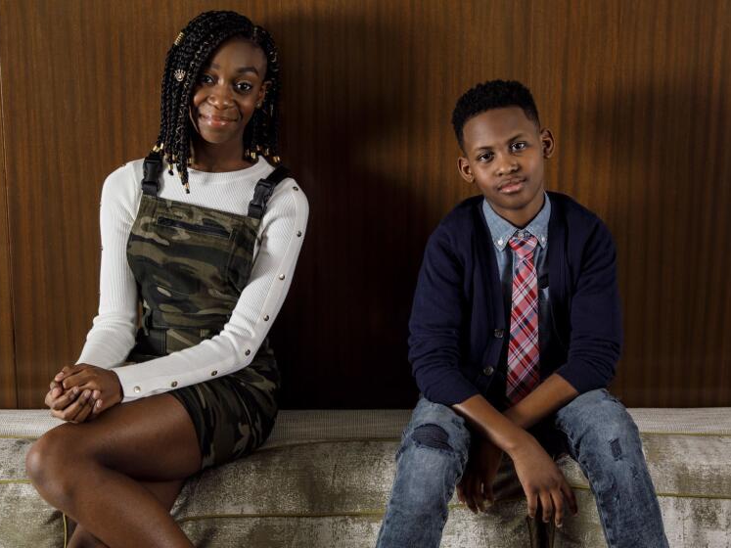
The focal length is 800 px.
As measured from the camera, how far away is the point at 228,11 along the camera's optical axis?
5.82ft

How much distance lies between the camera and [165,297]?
172 centimetres

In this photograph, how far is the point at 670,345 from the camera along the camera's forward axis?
6.65 feet

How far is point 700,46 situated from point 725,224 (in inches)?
17.1

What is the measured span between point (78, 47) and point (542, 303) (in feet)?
4.06

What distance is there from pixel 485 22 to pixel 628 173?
0.51m

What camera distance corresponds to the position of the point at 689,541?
5.26 feet

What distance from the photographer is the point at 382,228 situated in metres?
2.00

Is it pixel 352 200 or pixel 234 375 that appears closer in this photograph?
pixel 234 375

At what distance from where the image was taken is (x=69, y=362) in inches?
81.5

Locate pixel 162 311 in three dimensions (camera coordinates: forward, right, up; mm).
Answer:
(1725, -438, -81)

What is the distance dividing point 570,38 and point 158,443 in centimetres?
130

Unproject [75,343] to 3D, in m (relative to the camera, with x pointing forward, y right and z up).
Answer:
(2.05, -0.74, -0.18)

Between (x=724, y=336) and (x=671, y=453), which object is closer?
(x=671, y=453)

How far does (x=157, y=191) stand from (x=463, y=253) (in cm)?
67

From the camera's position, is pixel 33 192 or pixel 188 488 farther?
pixel 33 192

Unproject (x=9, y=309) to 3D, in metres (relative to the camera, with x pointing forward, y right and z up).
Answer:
(2.03, -0.90, -0.09)

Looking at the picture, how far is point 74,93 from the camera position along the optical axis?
76.0 inches

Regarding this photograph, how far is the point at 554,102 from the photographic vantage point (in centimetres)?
192

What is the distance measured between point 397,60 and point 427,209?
1.21 feet

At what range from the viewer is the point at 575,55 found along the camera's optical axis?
1904 mm
